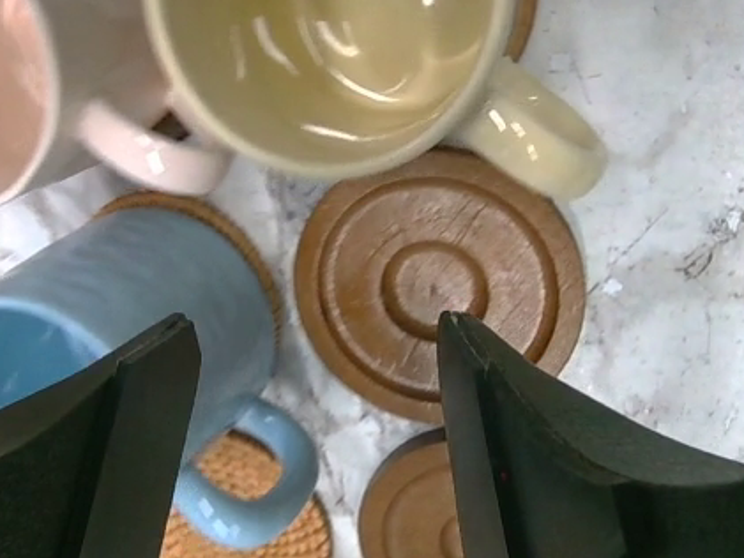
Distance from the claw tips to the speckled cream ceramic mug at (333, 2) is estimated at 13.3 centimeters.
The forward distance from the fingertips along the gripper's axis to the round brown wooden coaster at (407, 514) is 1.8 centimeters.
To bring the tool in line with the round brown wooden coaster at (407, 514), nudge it right.
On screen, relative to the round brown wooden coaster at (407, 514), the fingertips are higher.
